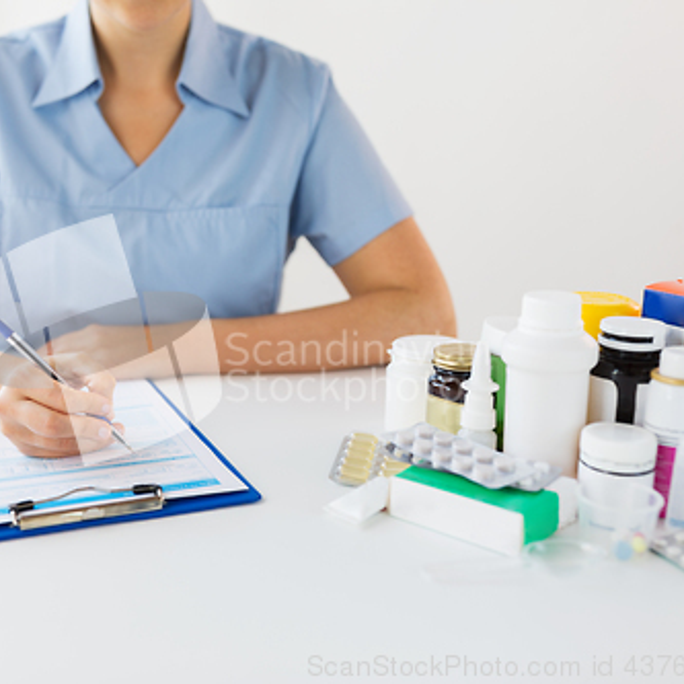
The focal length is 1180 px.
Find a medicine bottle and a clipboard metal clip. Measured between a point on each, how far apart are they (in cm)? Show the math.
Medicine bottle: pixel (547, 378), depth ≈ 74.9 cm
Clipboard metal clip: pixel (87, 508), depth ≈ 75.7 cm
Difference in the image plane ≈ 30.5 cm
Depth difference = 75.7 - 74.9 = 0.8 cm
Distance = sqrt(difference in the image plane^2 + depth difference^2) = sqrt(30.5^2 + 0.8^2) = 30.5 cm
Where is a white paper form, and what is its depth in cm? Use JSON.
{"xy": [3, 475], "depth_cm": 81.8}
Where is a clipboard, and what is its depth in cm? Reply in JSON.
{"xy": [23, 533], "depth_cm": 74.2}
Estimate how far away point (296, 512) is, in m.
0.779
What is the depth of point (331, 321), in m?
1.126
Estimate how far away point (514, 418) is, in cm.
77.5
